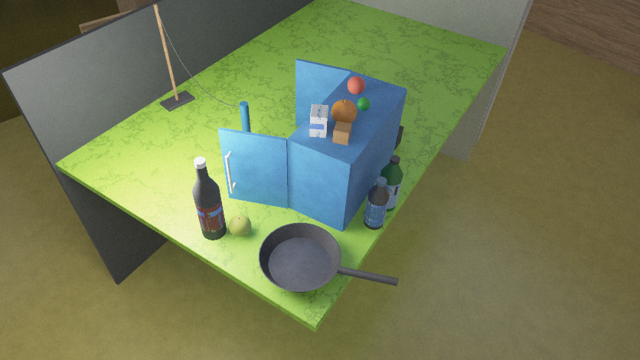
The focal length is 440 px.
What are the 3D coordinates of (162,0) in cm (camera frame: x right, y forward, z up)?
(-59.6, 166.2, 68.0)

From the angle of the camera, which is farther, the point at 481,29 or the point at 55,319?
the point at 481,29

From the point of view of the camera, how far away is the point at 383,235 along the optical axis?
2.401 meters

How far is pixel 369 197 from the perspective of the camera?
4.342ft

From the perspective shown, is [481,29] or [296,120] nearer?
[296,120]

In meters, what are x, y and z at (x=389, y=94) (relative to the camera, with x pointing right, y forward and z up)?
(0.224, 1.420, 0.276)

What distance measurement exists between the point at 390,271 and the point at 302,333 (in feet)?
1.810

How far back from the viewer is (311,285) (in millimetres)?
1251

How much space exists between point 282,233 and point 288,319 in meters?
0.843

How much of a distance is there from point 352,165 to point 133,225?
1305mm

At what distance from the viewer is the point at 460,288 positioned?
2.189 meters

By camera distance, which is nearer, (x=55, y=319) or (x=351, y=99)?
(x=351, y=99)

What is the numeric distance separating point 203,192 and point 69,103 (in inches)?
26.99

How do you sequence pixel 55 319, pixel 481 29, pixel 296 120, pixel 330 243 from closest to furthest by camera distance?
pixel 330 243, pixel 296 120, pixel 55 319, pixel 481 29

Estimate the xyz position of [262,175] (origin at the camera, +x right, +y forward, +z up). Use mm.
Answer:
(-176, 1358, 15)

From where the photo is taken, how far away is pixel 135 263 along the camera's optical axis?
7.121 feet

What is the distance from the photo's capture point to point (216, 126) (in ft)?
5.689

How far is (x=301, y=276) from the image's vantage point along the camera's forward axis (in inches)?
50.02

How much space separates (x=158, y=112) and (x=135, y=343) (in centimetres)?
101.5

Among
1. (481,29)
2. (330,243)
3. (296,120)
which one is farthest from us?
(481,29)

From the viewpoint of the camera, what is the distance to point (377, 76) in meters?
2.035

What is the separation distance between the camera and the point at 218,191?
1.241 m

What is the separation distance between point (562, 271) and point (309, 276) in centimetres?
164.8
